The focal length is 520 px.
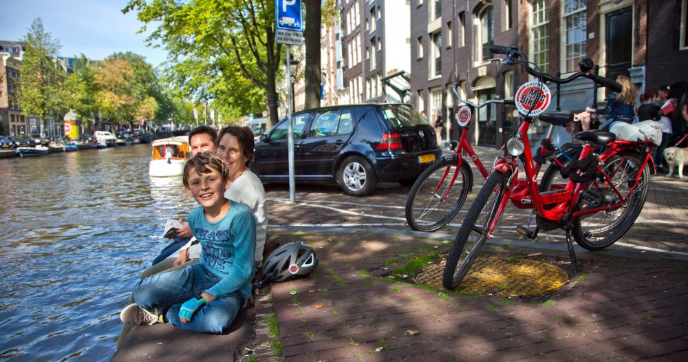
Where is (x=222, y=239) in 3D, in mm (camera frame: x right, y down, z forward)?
(-785, 380, 3373)

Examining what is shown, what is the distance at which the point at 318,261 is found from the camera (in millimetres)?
4590

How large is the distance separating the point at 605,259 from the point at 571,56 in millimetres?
14438

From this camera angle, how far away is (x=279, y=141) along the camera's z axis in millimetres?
10836

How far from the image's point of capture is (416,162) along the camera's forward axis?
9.21 metres

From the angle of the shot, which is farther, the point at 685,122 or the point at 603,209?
the point at 685,122

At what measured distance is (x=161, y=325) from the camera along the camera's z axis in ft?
11.2

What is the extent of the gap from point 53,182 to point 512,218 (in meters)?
15.4

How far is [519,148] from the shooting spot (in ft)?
12.3

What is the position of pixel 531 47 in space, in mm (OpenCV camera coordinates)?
(6858, -4895, 19094)

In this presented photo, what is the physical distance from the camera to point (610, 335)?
9.23 feet

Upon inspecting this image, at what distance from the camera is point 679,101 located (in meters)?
12.8

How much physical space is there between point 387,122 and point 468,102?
13.6 feet

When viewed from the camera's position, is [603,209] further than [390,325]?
Yes

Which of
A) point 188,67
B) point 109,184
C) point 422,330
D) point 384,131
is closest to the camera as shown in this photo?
point 422,330

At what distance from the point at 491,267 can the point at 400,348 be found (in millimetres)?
1771

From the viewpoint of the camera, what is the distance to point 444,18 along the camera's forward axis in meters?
26.5

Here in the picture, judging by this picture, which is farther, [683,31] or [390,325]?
[683,31]

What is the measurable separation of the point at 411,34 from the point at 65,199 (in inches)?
953

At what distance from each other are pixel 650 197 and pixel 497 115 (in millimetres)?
14226

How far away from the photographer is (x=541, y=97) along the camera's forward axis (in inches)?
152

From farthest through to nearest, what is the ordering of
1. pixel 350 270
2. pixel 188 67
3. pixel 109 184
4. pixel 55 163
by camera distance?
1. pixel 188 67
2. pixel 55 163
3. pixel 109 184
4. pixel 350 270

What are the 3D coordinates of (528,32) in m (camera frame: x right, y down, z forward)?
(6.79, -5.50, 19.27)
